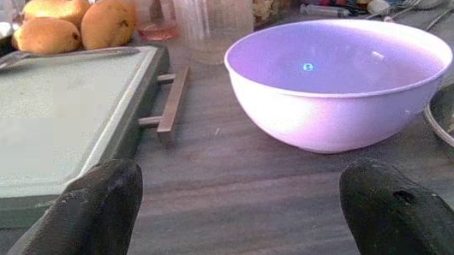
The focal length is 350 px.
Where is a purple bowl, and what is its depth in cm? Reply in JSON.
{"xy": [337, 81], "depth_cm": 26.2}
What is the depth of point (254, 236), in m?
0.183
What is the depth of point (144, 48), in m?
0.407
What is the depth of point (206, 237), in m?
0.186
